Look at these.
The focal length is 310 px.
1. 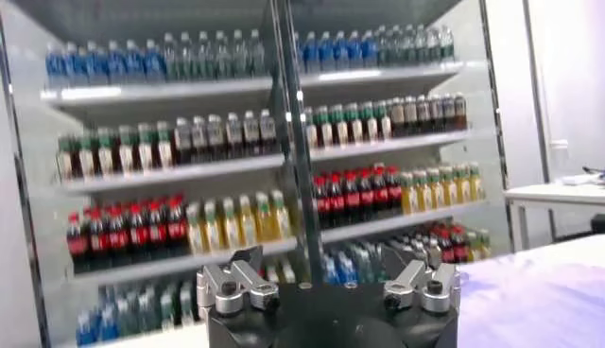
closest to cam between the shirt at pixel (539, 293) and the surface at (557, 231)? the shirt at pixel (539, 293)
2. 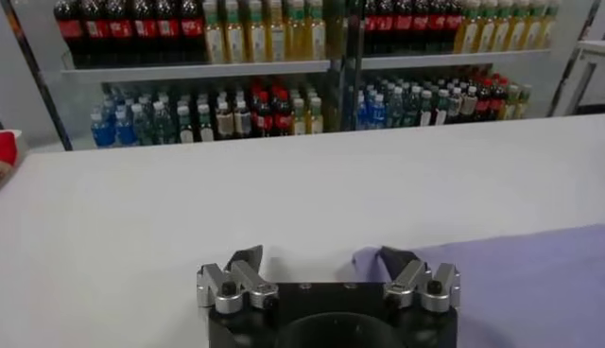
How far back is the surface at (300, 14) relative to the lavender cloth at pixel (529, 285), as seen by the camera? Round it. 86 cm
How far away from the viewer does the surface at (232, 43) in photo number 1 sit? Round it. 122 cm
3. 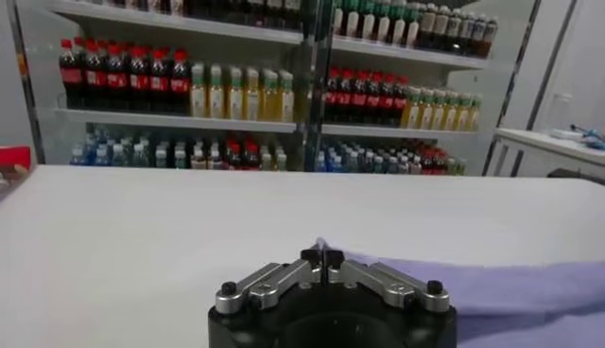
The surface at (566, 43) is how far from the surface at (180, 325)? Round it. 302 cm
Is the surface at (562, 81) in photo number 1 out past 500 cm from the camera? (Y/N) N
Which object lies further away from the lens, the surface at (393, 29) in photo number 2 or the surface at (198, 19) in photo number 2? the surface at (393, 29) in photo number 2
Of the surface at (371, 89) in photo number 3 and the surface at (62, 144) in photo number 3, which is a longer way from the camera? the surface at (371, 89) in photo number 3
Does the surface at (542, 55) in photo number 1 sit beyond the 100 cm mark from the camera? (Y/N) Y
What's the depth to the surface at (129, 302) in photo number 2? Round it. 21 cm
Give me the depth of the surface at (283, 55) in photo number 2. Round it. 111 cm
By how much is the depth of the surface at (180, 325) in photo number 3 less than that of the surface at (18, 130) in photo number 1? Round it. 82 cm
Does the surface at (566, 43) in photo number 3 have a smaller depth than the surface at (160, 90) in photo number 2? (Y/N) N
